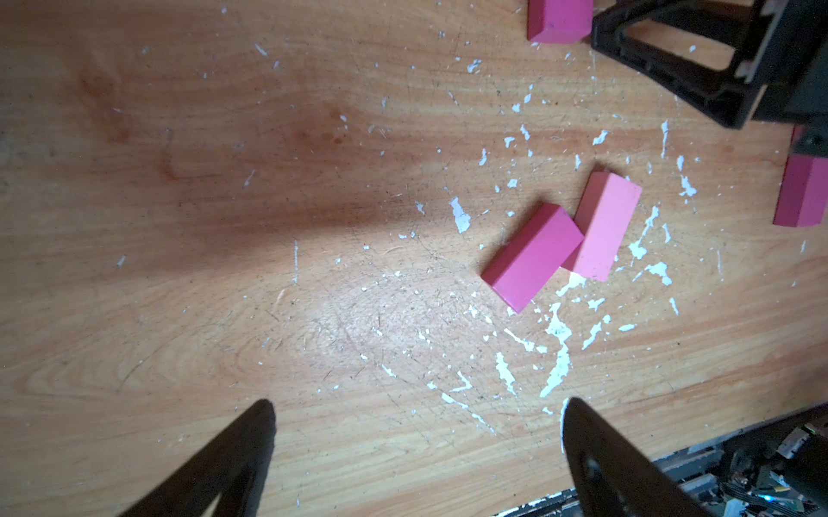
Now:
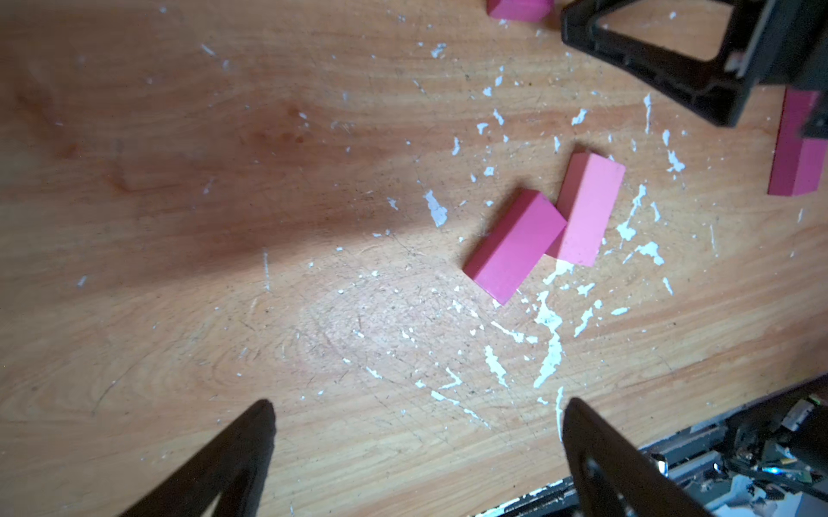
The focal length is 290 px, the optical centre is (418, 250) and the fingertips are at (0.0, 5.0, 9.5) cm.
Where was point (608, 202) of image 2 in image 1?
[623, 221]
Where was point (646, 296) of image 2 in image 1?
[653, 315]
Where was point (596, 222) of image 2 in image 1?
[611, 239]
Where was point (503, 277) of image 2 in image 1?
[519, 286]
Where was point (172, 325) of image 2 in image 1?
[202, 310]
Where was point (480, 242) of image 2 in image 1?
[499, 250]
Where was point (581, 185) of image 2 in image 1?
[599, 202]
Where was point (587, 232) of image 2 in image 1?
[602, 248]
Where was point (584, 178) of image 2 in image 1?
[602, 195]
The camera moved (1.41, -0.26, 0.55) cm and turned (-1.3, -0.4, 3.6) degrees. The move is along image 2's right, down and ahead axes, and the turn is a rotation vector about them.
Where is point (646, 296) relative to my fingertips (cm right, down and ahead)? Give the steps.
Match in image 1: (653, 315)
Lens distortion: small
Without the rotation = (653, 315) rotated by (1.3, 0.4, -3.6) degrees = (659, 294)
Shift in x = 659 - 646 = 13 px
Pixels from centre = 659 - 418 = 241 px
Depth = (focal length · move right - pixels from centre · move ahead) / shift = (290 · 1.41 - 241 · 0.55) / 13 = (408.9 - 132.55) / 13 = 276.35 / 13 = 21.3 cm
Right of the camera ≈ 16.8 cm
Down from the camera ≈ 3.2 cm
Offset = (right, down, depth) - fingertips = (16.8, 3.2, 21.3) - (0.0, 5.0, 9.5) = (16.8, -1.8, 11.8) cm
Would the fingertips close on that exact spot? no
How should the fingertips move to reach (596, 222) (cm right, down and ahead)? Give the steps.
Match in image 1: (611, 239)
Lens distortion: small
Without the rotation = (611, 239) rotated by (1.3, 0.4, -3.6) degrees = (613, 220)
Shift in x = 613 - 596 = 17 px
Pixels from centre = 613 - 418 = 195 px
Depth = (focal length · move right - pixels from centre · move ahead) / shift = (290 · 1.41 - 195 · 0.55) / 17 = (408.9 - 107.25) / 17 = 301.65 / 17 = 17.7 cm
Right of the camera = (x - centre x) · depth / focal length = (596 - 418) · 17.7 / 290 = 10.9 cm
Down from the camera = (y - centre y) · depth / focal length = (222 - 250) · 17.7 / 290 = -1.7 cm
Offset = (right, down, depth) - fingertips = (10.9, -1.7, 17.7) - (0.0, 5.0, 9.5) = (10.9, -6.7, 8.2) cm
Would the fingertips close on that exact spot? no
